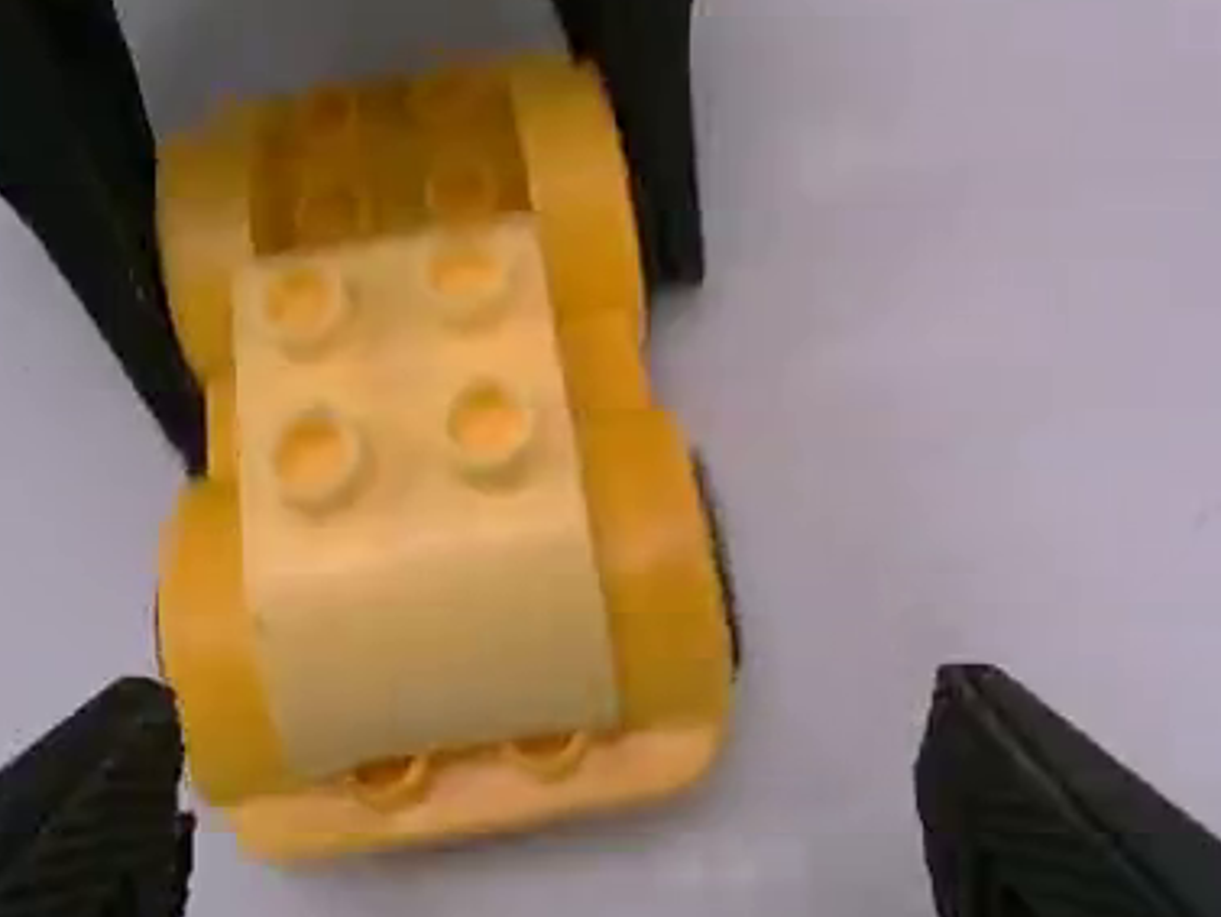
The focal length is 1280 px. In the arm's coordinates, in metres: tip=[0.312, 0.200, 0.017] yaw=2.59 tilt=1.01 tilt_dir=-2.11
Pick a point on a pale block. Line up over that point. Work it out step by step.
Pale block: at (425, 607)
Where the gripper would land: (576, 833)
Error right in the image ≈ -0.014 m
Error up in the image ≈ 0.016 m
Image right, in the arm's axes = (cos(yaw), sin(yaw)) = (cos(2.59), sin(2.59)) = (-0.852, 0.524)
Image up, in the arm's axes = (-sin(yaw), cos(yaw)) = (-0.524, -0.852)
Move = error right × image right + error up × image up = -0.014 × (-0.852, 0.524) + 0.016 × (-0.524, -0.852) = (0.004, -0.021) m
Target = tip + move = (0.312, 0.200) + (0.004, -0.021) = (0.316, 0.179) m
Distance to move = √(0.004² + (-0.021)²) = 0.021 m
Already lined up (within 0.02 m)? 0.021 ≥ 0.02, so no
